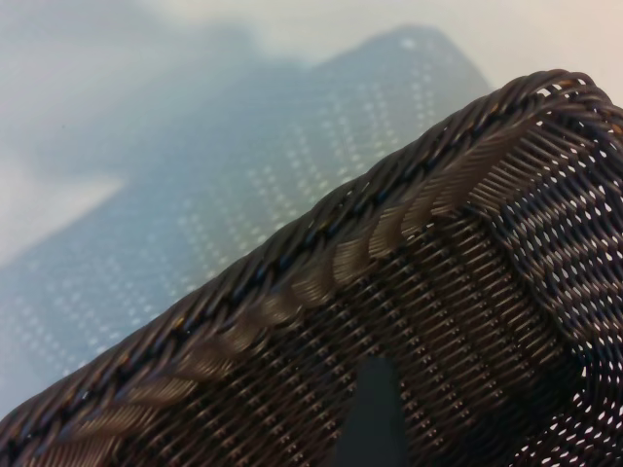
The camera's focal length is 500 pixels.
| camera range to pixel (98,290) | 26.5 cm. |
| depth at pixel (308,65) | 28.1 cm. |
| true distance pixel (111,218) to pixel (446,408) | 20.7 cm. |
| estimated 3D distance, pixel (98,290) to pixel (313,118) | 14.8 cm. |
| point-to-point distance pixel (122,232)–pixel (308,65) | 13.5 cm. |
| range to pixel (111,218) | 26.6 cm. |
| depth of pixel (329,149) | 28.3 cm. |
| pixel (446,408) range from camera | 27.6 cm. |
